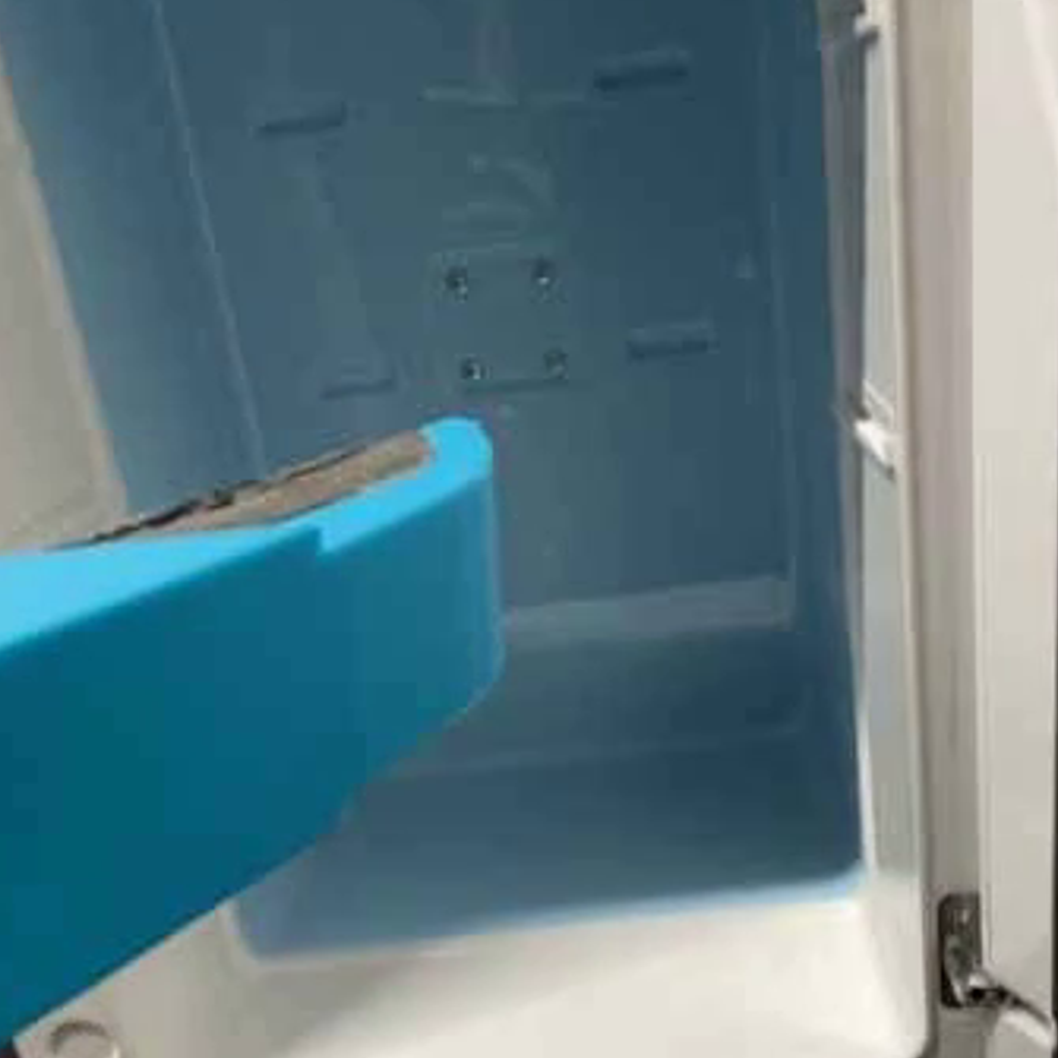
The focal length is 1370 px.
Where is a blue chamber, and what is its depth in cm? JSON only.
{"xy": [355, 203], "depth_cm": 45.4}
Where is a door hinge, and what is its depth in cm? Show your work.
Pixel: (958, 914)
Opposite edges: (967, 891), (976, 1008)
Size in pixels = √((976 − 967)² + (1008 − 891)²) = 117 px
Physical size ≈ 2.9 cm
Distance = focal length × physical size ÷ size in pixels = 1370 × 2.9 ÷ 117 = 34.0 cm
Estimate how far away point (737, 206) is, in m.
0.463
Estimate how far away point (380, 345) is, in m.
0.474
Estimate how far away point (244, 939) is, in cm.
44.2
